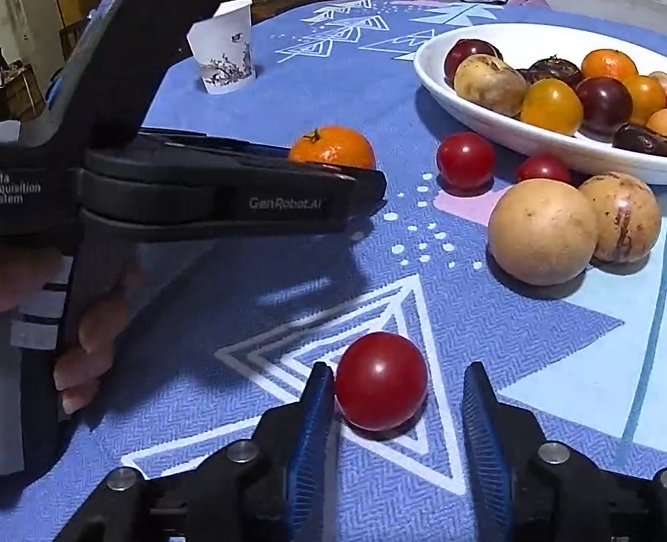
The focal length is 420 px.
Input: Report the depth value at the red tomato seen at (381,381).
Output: 11.6 cm.
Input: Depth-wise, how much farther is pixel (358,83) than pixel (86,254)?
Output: 21.3 cm.
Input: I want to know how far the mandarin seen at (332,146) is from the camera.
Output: 19.2 cm.
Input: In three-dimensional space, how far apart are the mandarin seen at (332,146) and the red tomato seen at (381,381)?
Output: 11.9 cm.
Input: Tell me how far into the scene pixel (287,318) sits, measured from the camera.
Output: 17.2 cm.
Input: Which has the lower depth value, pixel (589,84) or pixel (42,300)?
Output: Pixel (42,300).
